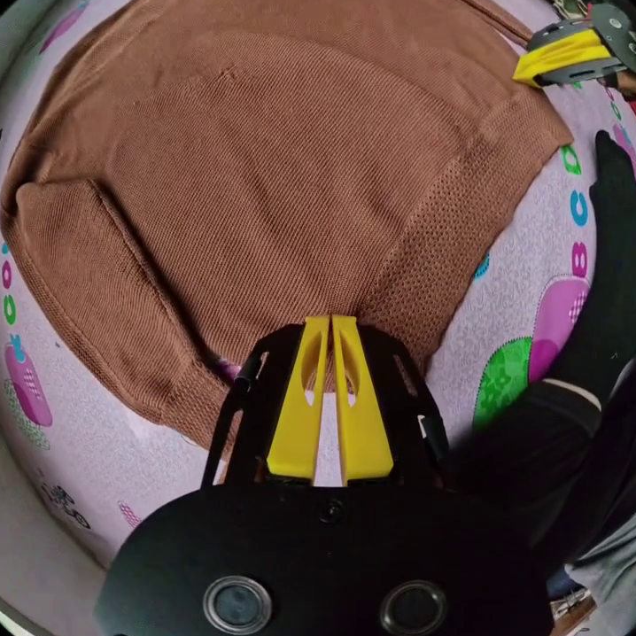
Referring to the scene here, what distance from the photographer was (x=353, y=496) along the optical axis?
0.159 ft

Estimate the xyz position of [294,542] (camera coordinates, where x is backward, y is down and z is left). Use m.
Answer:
(-0.040, 0.047, 0.005)

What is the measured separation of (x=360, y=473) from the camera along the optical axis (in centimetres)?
6.1

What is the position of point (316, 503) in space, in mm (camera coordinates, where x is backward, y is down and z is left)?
(-47, 42, 0)

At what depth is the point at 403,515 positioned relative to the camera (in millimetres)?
44

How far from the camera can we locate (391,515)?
44 mm

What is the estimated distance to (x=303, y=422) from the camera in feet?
0.242

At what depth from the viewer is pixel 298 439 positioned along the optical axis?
2.70 inches

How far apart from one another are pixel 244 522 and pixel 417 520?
3.9cm

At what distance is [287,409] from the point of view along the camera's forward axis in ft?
0.254

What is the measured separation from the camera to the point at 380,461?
0.063 metres

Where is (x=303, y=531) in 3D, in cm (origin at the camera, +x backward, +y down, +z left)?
(-4.2, 4.6, 0.3)

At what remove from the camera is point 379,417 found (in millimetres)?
74
